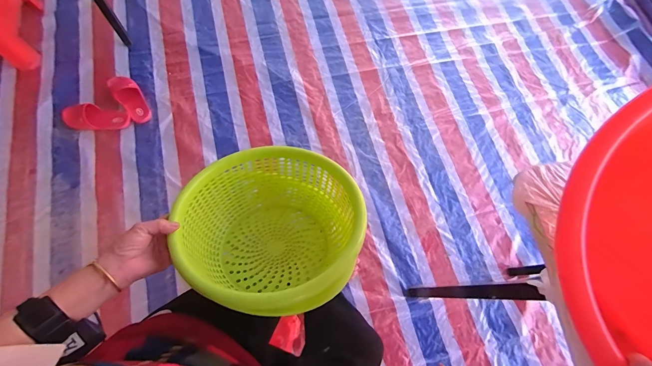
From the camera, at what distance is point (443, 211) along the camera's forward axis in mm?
1156

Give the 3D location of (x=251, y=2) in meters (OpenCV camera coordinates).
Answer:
(-0.336, -0.813, 1.382)

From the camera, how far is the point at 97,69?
1.155 metres

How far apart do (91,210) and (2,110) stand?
46.4cm

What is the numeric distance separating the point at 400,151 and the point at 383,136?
9.0cm

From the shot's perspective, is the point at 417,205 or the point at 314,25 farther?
the point at 314,25

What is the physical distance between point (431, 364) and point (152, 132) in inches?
48.93

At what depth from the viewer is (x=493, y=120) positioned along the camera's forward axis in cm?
130.4

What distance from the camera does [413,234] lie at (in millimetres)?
1107

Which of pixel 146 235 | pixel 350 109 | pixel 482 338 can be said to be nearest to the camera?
pixel 146 235

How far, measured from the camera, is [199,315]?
1.601 ft

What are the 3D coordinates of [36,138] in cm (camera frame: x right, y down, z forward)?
(-97.5, -14.9, 103.3)

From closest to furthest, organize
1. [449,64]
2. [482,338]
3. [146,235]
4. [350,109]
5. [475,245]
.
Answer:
[146,235] < [482,338] < [475,245] < [350,109] < [449,64]

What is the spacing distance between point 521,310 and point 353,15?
1402mm

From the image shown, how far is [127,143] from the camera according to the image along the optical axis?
3.552ft

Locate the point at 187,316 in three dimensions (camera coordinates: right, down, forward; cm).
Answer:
(-21.4, 20.7, 47.5)

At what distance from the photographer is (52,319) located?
0.361 metres

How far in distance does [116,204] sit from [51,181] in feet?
0.708

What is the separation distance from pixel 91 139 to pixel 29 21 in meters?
0.532

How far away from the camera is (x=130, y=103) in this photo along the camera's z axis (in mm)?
1105

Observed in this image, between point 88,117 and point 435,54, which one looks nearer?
point 88,117

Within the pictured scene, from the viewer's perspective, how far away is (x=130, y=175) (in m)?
1.053

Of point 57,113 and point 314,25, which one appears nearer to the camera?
point 57,113
